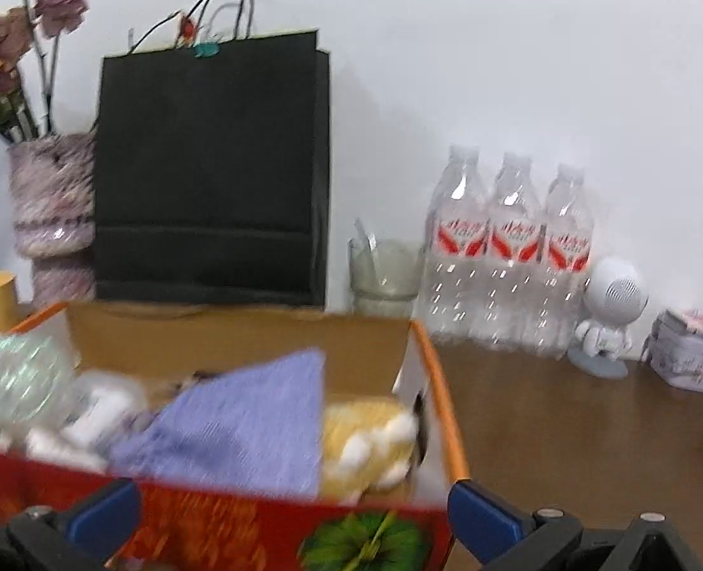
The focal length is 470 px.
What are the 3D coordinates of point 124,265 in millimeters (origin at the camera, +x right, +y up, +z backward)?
(-252, 29, -487)

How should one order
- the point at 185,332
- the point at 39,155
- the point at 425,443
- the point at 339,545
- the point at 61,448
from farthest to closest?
the point at 39,155 > the point at 185,332 > the point at 425,443 > the point at 61,448 > the point at 339,545

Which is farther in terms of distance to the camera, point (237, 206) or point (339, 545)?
point (237, 206)

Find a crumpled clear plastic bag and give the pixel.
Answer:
(16, 383)

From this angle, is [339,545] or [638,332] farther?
[638,332]

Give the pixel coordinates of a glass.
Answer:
(384, 278)

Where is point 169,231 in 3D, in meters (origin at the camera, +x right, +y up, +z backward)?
(-0.191, 0.062, -0.475)

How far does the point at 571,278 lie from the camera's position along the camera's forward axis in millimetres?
501

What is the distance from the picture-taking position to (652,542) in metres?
0.070

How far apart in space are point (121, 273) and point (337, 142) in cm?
29.2

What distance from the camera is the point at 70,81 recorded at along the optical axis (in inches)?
21.55

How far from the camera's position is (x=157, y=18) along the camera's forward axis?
0.517 meters

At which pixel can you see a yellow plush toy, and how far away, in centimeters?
[372, 446], 24.6 centimeters

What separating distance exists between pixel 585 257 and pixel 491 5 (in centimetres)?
31.7

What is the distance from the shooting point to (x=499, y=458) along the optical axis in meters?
0.331

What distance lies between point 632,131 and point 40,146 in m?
0.705

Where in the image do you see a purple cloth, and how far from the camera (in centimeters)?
(245, 428), 23.1 centimeters

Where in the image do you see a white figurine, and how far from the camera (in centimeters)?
(606,312), 49.4 centimeters

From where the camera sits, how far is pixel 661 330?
0.531 m

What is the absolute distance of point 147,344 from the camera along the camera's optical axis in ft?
1.323

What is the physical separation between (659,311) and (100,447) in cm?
66.0

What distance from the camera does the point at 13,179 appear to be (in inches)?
18.21
